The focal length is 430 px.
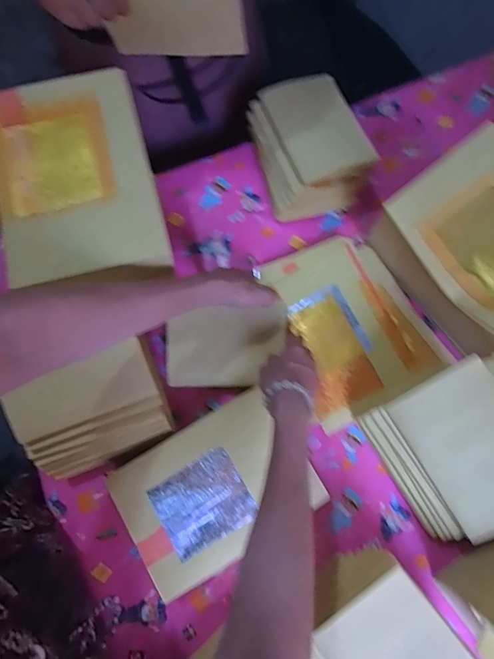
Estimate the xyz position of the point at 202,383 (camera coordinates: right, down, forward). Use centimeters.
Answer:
(-6.0, 7.4, 59.0)

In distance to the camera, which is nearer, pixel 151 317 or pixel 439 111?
pixel 151 317

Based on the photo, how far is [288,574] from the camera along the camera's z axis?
32.7 centimetres

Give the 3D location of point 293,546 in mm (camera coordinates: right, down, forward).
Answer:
(37, 172, 342)

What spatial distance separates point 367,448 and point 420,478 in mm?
112

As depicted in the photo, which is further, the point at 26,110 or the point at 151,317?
the point at 26,110

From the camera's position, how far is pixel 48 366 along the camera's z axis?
1.164 ft

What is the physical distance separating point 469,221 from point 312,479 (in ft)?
1.16

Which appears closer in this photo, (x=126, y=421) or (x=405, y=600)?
(x=405, y=600)

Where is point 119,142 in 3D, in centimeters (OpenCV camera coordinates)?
(-13.3, -19.6, 45.2)

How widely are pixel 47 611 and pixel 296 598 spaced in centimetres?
25.7

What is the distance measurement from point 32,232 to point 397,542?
584 mm

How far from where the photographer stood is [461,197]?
1.582 ft

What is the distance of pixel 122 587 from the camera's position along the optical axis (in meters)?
0.55

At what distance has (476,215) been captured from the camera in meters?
0.48

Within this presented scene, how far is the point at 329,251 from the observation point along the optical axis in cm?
62.1

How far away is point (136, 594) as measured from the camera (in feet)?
1.80

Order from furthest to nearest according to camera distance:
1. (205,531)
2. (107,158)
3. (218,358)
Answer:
(218,358) → (205,531) → (107,158)

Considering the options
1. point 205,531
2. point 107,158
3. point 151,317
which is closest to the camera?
point 151,317

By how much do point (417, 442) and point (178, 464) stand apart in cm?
28.2

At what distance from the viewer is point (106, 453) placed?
1.782ft

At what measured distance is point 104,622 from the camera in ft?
1.41

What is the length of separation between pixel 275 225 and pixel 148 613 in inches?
22.04
